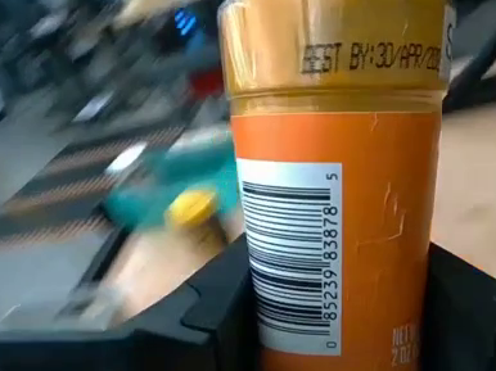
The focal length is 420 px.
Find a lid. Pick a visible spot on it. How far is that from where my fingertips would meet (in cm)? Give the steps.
Where the fingertips would meet: pixel (329, 254), depth ≈ 11.0 cm
Lid: pixel (194, 204), depth ≈ 41.5 cm
Ahead = object depth - fingertip depth = 41.5 - 11.0 = 30.5 cm
Right of the fingertips ≈ -10.6 cm
Down from the fingertips ≈ 0.4 cm
Total distance = √(ahead² + right² + down²) = √(30.5² + (-10.6)² + 0.4²) = 32.3 cm
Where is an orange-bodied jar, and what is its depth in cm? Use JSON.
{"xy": [337, 18], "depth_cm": 6.2}
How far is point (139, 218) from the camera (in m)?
0.604
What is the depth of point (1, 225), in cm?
291.6
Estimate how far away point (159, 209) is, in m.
0.593
